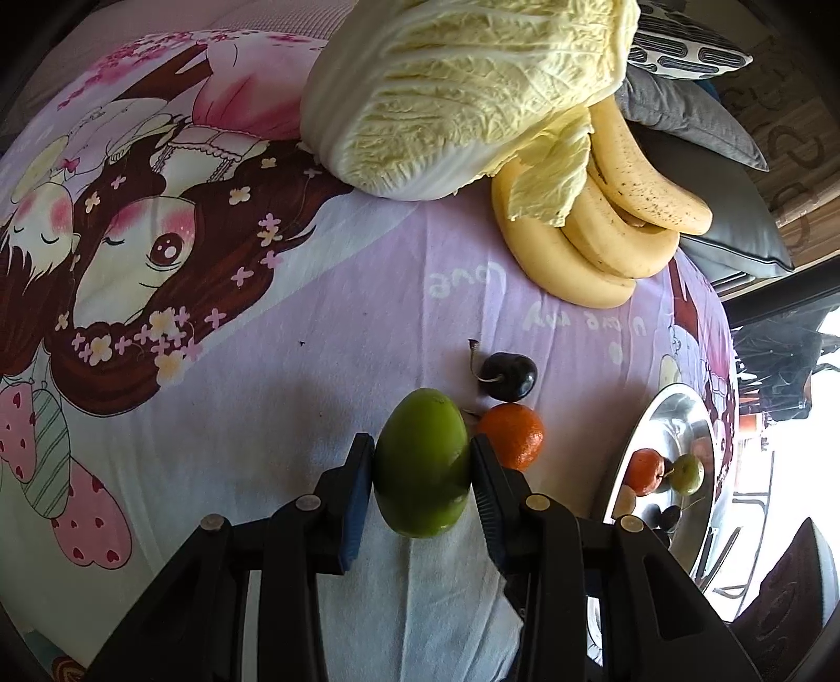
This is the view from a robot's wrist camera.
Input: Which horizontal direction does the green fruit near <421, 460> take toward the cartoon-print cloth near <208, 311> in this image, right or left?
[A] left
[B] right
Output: [A]
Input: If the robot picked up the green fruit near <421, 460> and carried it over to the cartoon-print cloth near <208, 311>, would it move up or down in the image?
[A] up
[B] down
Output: [A]
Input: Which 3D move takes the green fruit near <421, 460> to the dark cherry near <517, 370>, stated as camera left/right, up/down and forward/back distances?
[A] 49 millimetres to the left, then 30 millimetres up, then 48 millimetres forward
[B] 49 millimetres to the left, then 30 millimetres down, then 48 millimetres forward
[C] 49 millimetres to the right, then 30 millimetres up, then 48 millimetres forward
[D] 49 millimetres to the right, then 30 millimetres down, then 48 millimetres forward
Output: [C]
